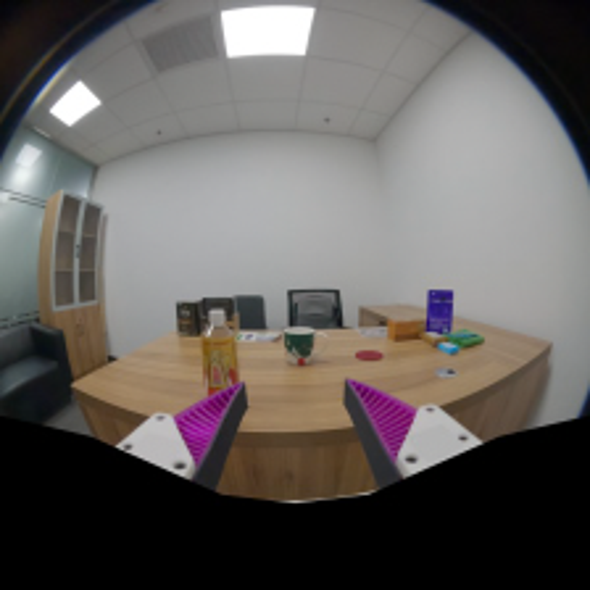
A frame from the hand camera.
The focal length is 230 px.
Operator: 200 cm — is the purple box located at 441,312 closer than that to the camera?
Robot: yep
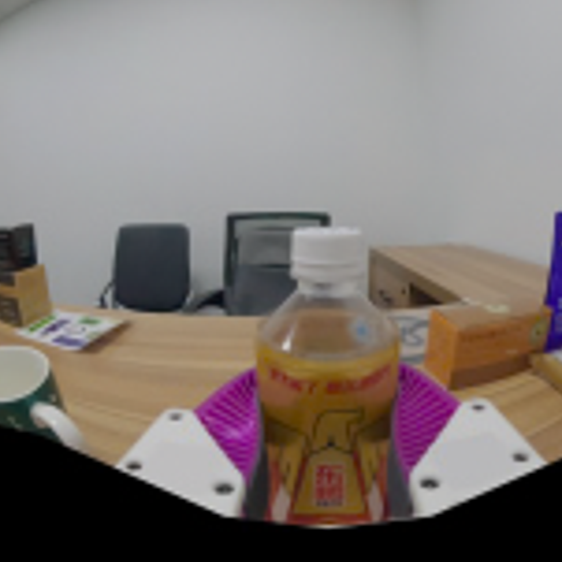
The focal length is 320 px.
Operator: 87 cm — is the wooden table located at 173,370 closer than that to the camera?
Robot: yep
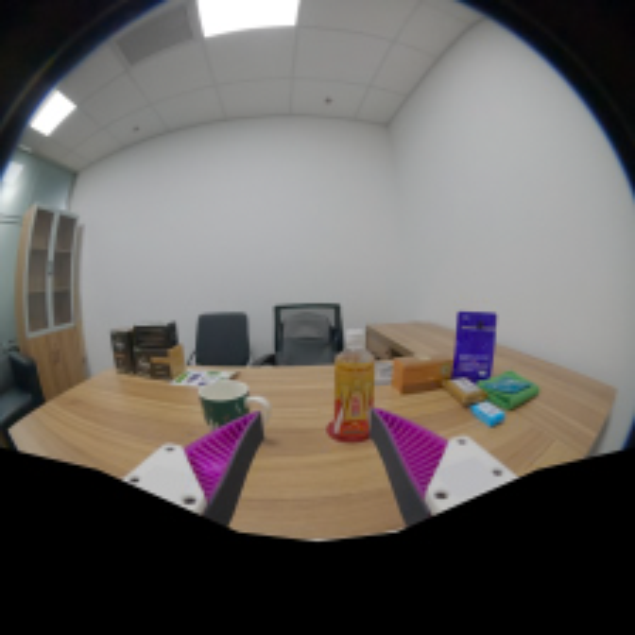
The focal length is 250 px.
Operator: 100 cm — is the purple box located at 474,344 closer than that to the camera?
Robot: yep
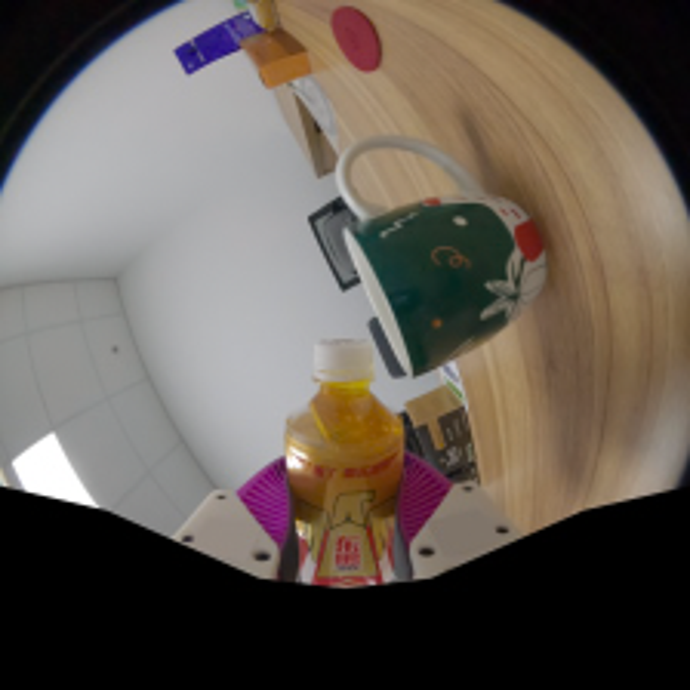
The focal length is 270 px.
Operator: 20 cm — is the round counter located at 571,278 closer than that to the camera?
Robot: yep
